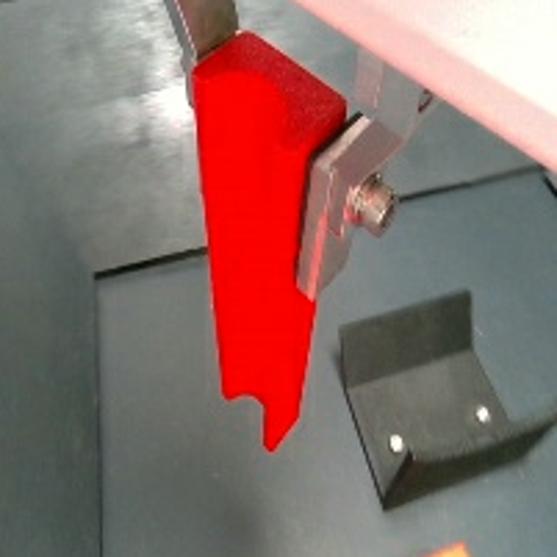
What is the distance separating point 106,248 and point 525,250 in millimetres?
418

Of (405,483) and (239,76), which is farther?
(405,483)

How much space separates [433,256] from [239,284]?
1.031 ft

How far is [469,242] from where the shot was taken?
1.514 ft

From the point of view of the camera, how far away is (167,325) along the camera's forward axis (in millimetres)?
394

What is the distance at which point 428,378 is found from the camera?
37.3 centimetres

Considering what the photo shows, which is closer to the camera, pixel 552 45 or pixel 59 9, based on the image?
pixel 552 45

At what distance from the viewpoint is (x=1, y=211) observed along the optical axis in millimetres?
346

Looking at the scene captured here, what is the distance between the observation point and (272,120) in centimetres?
13.4

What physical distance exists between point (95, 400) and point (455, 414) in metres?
0.294

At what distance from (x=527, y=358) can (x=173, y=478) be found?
31.5cm

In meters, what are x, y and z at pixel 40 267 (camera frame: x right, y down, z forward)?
(-0.205, -0.007, 0.357)

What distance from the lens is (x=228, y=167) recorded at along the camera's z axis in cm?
15.5

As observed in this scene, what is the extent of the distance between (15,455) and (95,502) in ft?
0.209

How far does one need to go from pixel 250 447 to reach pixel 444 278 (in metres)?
0.229

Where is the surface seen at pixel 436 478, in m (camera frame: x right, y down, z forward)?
(0.110, 0.105, 0.306)

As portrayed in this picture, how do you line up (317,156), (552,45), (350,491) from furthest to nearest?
1. (350,491)
2. (317,156)
3. (552,45)

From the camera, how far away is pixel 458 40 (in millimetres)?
70

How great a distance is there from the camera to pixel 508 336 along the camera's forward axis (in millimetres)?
407

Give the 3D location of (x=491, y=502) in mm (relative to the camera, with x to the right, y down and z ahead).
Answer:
(159, 127, 332)

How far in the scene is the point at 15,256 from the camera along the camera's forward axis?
33.8 centimetres

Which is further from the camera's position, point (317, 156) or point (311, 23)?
point (311, 23)

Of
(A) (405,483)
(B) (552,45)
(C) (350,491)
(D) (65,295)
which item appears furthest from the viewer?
(D) (65,295)
